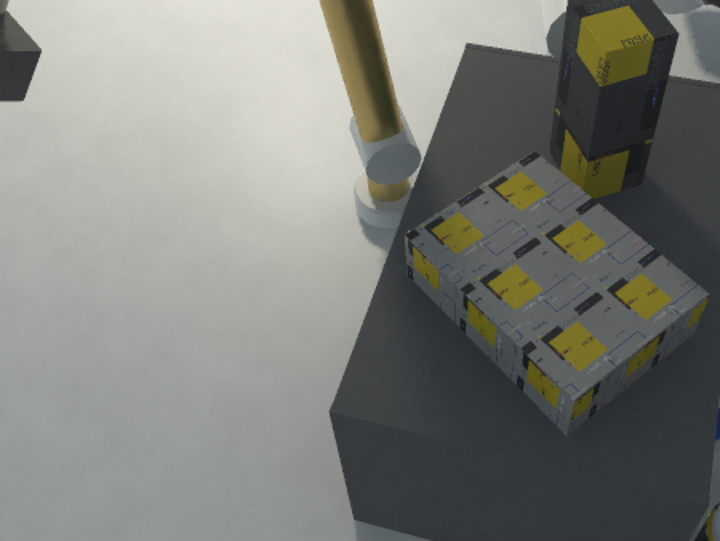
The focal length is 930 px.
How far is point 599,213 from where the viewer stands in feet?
2.673

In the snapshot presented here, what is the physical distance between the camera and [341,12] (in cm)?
94.6

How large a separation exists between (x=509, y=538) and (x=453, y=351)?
21.6 centimetres

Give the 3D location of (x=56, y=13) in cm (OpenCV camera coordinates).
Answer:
(-49.0, -41.6, 153.2)

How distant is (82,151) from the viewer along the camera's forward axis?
1344 mm

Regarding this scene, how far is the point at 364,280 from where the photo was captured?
1.173 metres

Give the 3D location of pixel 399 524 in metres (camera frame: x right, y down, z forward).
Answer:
(0.041, 0.261, 0.962)

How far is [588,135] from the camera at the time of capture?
32.85 inches

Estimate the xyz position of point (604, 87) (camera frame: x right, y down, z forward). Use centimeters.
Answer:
(20.7, -15.6, 77.9)

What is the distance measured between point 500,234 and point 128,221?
62.4 centimetres

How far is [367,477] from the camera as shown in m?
0.886

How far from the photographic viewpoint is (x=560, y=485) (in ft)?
2.527

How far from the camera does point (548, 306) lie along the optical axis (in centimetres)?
76.3

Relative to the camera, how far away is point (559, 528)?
2.771ft
